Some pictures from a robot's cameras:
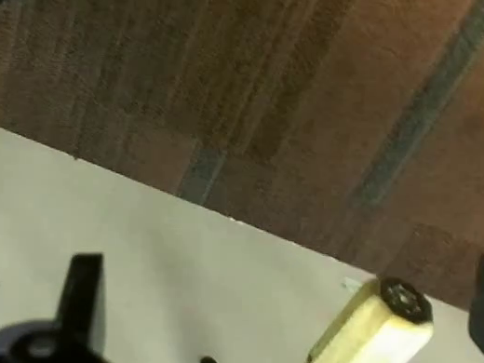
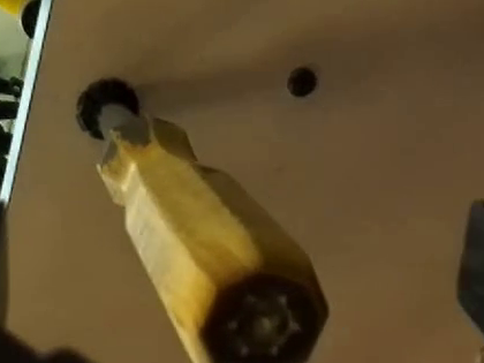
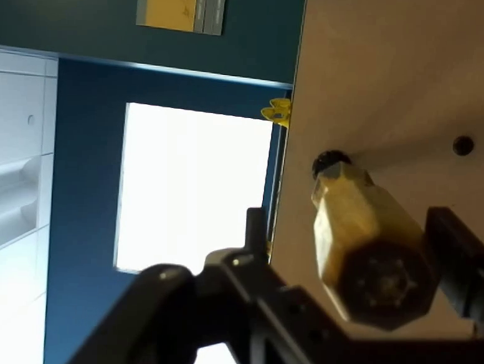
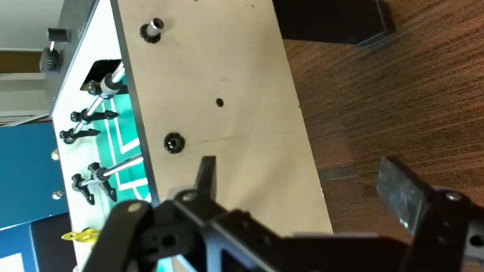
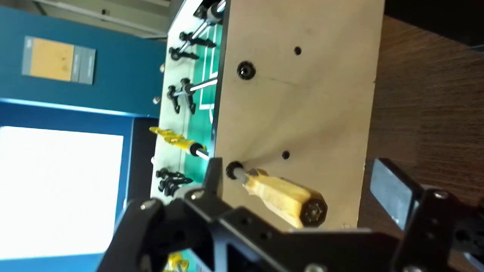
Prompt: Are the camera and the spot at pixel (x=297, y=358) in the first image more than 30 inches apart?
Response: no

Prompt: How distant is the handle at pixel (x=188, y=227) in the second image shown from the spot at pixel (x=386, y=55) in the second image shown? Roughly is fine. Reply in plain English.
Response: Straight-line distance, the spot at pixel (x=386, y=55) in the second image shown to the handle at pixel (x=188, y=227) in the second image shown: 9 inches.

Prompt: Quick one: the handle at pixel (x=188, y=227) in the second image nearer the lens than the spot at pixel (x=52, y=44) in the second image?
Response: yes

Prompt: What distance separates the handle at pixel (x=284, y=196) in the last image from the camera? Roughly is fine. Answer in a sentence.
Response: Relative to the camera, the handle at pixel (x=284, y=196) in the last image sits at a depth of 10 inches.

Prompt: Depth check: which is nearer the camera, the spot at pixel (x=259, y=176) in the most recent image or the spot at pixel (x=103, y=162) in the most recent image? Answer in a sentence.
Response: Looking at the spot at pixel (x=259, y=176) in the most recent image and the spot at pixel (x=103, y=162) in the most recent image, the camera sits closer to the spot at pixel (x=259, y=176) in the most recent image.

